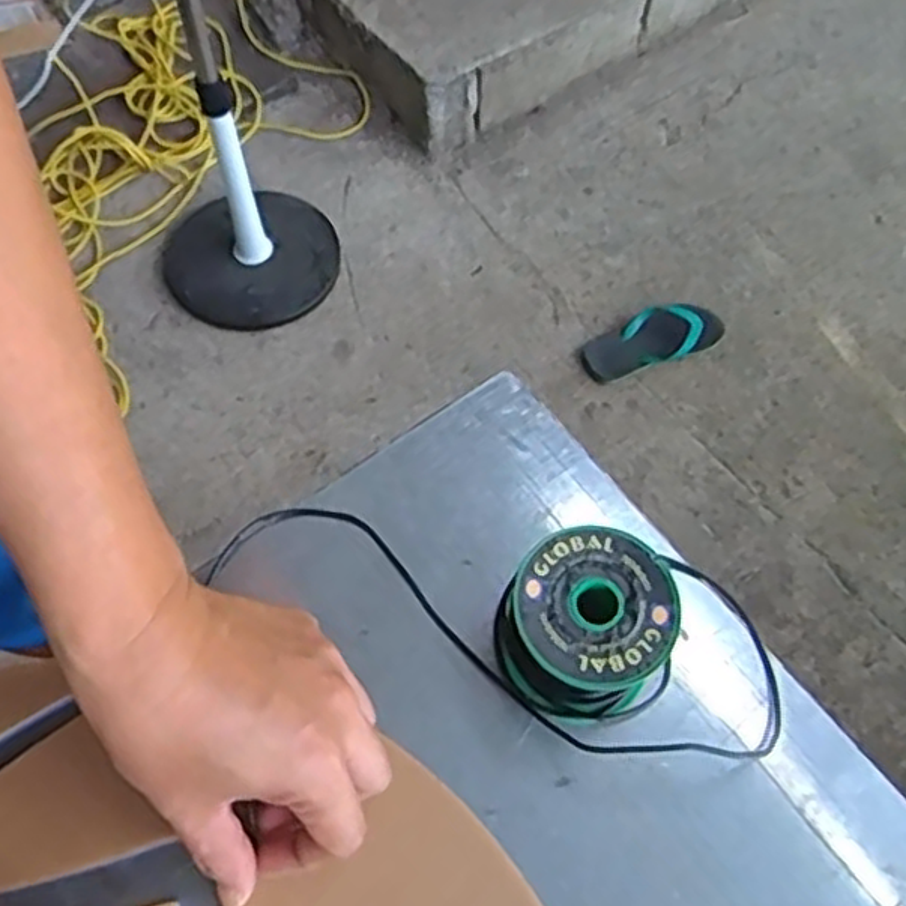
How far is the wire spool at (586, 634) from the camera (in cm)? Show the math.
Edge pixels: (586, 525), (586, 719)
Actual size ≈ 8.8 cm
Size in the image = 719 - 525 = 194 px
Focal length ≈ 920 px
Distance = focal length × actual size / size in the image = 920 × 8.8 / 194 = 41.7 cm
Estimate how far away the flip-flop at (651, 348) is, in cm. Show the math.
Edge pixels: (579, 362), (719, 318)
Actual size ≈ 23.3 cm
Size in the image = √((719 - 579)² + (362 - 318)²) = 147 px
Distance = focal length × actual size / size in the image = 920 × 23.3 / 147 = 145.8 cm
